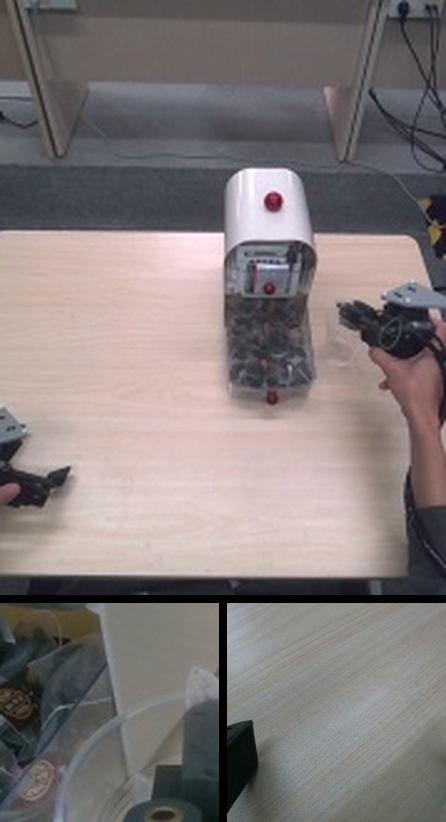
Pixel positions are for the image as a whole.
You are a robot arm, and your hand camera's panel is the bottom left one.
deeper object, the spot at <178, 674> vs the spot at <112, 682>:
the spot at <178, 674>
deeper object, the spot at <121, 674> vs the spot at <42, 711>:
the spot at <42, 711>
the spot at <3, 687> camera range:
19.5 centimetres
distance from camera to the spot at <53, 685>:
18.9 centimetres
